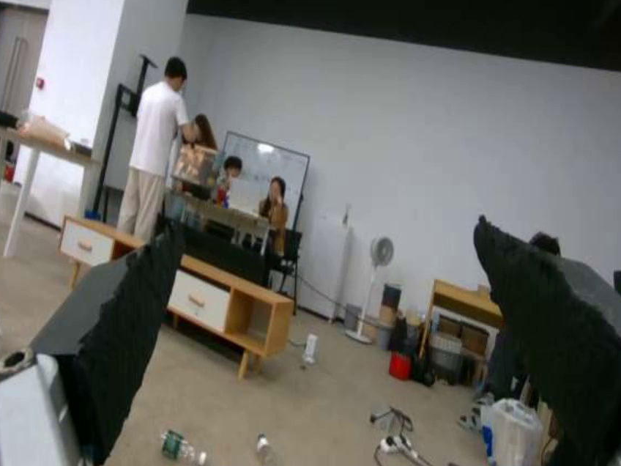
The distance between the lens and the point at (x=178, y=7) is 4.88 meters.
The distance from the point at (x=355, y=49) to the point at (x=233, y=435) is 4.85 meters.
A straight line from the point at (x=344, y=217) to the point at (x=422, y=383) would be 2.25 meters long.
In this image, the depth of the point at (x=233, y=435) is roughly 1.49 meters.
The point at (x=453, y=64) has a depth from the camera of 4.95 meters.
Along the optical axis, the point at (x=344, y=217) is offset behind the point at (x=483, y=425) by 3.03 meters.
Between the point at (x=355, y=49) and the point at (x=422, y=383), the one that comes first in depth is the point at (x=422, y=383).
